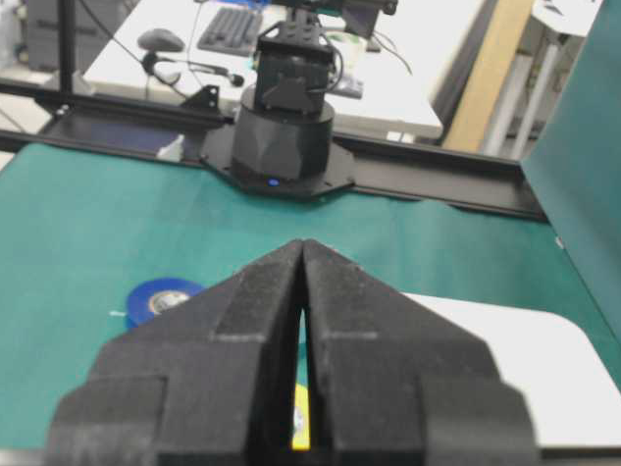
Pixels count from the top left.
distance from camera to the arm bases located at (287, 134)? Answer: approx. 74.0 cm
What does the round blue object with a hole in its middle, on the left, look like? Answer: A roll of tape
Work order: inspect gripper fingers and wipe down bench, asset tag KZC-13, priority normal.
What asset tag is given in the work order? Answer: KZC-13
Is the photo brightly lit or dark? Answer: Brightly lit
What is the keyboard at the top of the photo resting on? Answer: The keyboard is resting on a white table in the background.
